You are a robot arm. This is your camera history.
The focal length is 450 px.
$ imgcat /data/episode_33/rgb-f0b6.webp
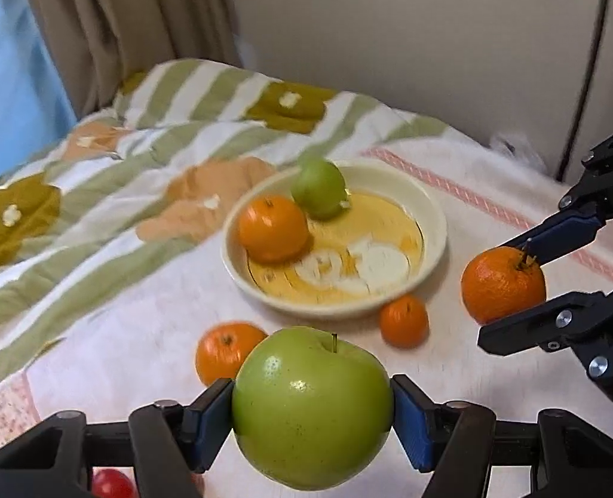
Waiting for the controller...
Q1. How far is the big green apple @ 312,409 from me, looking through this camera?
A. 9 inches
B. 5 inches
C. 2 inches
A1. B

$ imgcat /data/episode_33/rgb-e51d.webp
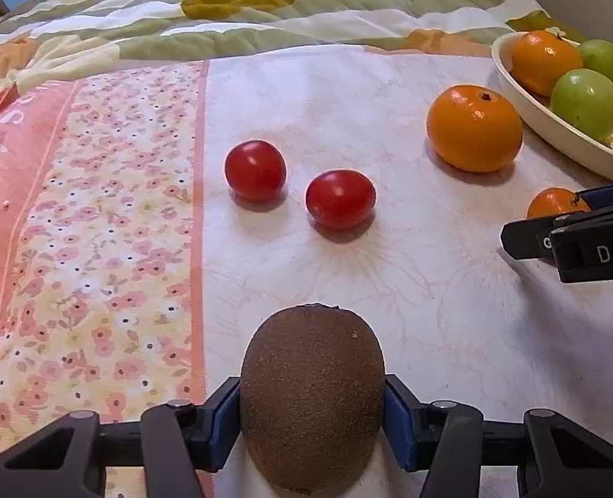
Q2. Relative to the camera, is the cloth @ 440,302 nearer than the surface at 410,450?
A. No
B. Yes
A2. A

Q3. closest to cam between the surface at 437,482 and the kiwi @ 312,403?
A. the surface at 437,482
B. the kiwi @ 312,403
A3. A

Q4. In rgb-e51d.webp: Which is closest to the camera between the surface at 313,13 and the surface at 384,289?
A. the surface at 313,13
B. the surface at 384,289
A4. B

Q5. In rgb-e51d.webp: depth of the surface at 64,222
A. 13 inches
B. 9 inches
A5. B

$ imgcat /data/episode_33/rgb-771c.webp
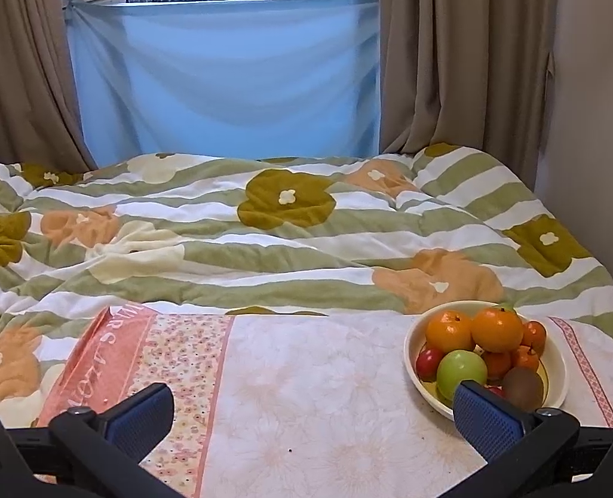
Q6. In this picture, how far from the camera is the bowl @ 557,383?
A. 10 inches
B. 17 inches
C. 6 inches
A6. B

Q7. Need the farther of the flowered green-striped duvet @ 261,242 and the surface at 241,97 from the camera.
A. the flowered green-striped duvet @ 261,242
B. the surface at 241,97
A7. B

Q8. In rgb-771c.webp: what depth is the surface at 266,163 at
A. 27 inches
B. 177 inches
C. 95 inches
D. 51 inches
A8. D

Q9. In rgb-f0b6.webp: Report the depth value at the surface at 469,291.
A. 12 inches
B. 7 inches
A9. B

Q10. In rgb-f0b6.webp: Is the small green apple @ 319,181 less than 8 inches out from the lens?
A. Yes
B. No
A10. B

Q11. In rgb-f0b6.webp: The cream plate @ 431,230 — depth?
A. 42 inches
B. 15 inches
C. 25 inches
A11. B

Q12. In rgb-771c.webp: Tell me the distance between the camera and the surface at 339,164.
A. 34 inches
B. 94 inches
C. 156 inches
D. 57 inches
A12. D

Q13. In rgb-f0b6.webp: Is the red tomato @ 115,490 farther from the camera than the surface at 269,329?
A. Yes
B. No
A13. B

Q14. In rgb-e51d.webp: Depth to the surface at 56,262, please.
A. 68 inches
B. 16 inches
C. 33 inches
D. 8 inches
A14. D

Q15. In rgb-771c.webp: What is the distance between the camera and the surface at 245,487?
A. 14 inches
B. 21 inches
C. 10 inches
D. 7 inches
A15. A

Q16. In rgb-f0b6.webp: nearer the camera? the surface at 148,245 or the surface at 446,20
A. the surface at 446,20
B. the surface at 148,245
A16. B

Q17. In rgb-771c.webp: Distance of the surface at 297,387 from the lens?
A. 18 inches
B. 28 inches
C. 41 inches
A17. A

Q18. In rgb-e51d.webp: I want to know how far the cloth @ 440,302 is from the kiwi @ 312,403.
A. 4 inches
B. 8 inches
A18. A

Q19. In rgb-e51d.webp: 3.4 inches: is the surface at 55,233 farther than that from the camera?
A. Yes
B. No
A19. A

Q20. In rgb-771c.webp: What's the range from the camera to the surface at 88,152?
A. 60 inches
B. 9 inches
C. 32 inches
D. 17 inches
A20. A

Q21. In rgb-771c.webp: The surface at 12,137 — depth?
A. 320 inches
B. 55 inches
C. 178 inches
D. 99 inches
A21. B

